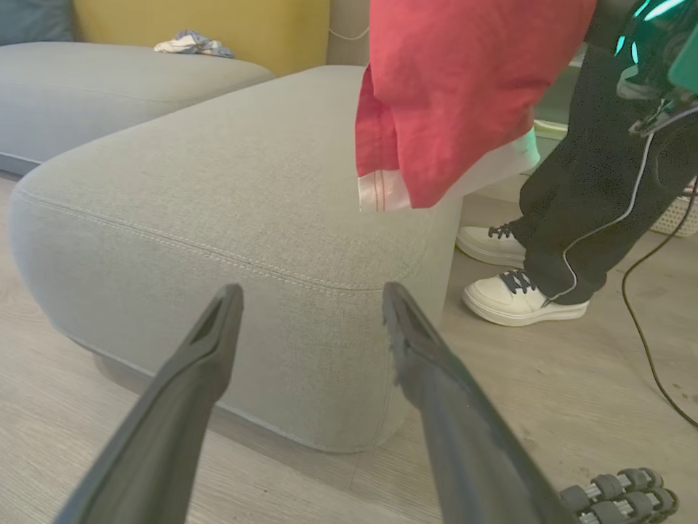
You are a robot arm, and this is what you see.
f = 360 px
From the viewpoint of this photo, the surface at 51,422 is 20.0 inches away.
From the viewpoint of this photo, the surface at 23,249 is 16.1 inches away.
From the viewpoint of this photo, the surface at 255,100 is 25.8 inches away.
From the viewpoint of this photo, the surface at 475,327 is 30.7 inches away.
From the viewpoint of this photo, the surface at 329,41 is 53.8 inches away.
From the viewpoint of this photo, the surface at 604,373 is 28.3 inches away.
